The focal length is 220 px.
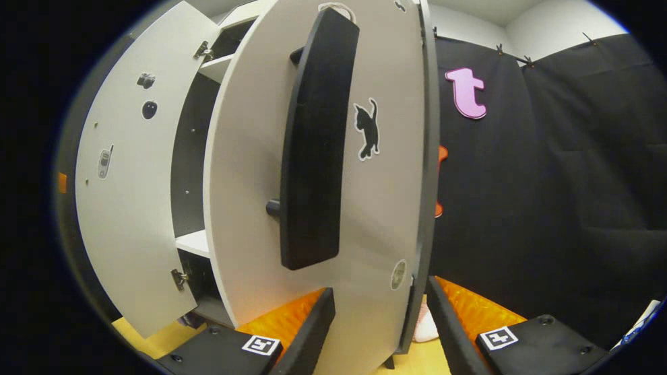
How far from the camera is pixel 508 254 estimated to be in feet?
2.36

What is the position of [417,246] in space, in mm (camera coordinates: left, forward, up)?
(-128, 305, -105)

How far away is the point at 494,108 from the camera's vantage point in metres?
0.75

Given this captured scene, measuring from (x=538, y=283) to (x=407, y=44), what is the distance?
1.22 metres

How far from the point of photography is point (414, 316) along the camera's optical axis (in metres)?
0.32

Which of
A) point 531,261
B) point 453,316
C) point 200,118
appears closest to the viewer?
point 453,316

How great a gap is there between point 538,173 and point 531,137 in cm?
21.6

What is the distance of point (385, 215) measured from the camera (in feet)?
0.76

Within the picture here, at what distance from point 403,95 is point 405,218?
0.19m

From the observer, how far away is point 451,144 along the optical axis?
2.545 ft

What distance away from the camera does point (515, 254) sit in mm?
709

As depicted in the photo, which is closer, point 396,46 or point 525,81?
point 396,46

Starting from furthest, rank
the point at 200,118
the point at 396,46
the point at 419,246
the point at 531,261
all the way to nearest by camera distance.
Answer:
the point at 531,261 → the point at 200,118 → the point at 419,246 → the point at 396,46

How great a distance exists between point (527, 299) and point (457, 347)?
1.22 m

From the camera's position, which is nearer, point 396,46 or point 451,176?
point 396,46

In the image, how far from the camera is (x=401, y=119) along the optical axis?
0.804ft

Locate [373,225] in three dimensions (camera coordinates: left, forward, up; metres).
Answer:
(-0.041, 0.216, -0.044)

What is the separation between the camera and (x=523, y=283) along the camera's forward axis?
0.67m

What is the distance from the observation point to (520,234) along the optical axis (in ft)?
2.32

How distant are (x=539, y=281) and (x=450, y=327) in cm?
113.8

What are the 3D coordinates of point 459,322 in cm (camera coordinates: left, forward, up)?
(-5.8, 7.2, -7.6)

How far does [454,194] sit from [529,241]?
53.5 cm
